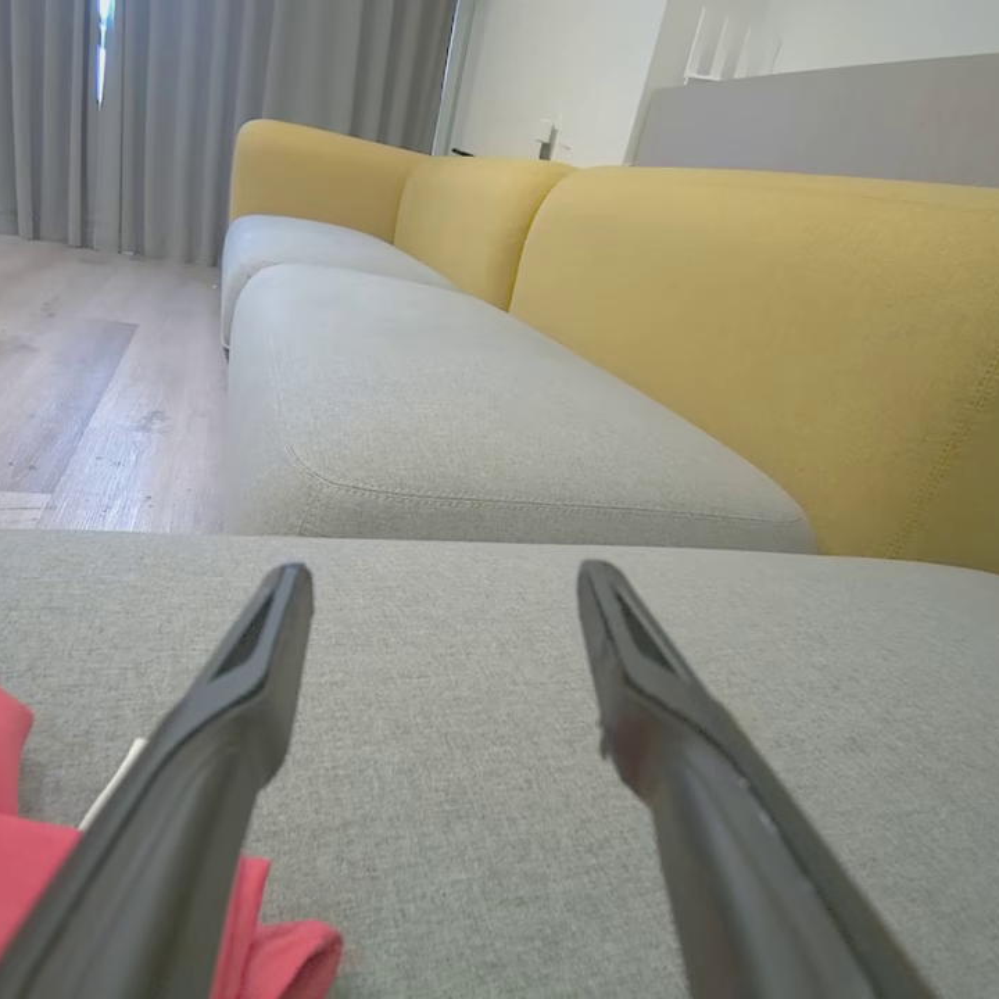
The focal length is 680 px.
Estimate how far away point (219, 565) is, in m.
0.312
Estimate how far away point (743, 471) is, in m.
0.723
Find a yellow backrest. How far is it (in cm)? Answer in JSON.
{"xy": [917, 337], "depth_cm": 65.2}
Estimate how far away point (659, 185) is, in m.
1.116
